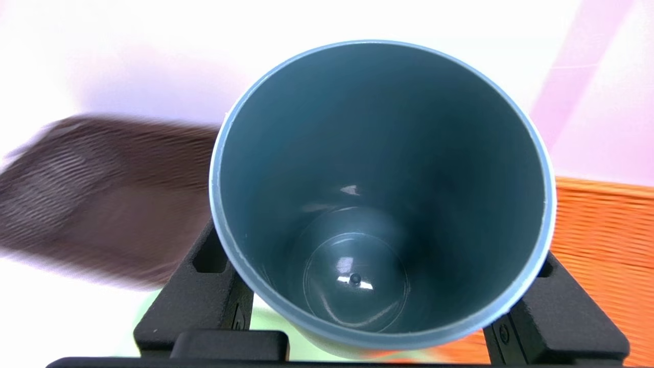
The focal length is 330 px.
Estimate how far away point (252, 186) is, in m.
0.095
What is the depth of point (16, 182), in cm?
40.9
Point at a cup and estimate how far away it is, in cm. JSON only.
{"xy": [380, 189], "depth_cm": 14.5}
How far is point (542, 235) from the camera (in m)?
0.064
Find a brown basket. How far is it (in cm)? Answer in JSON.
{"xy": [102, 193], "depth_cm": 48.1}
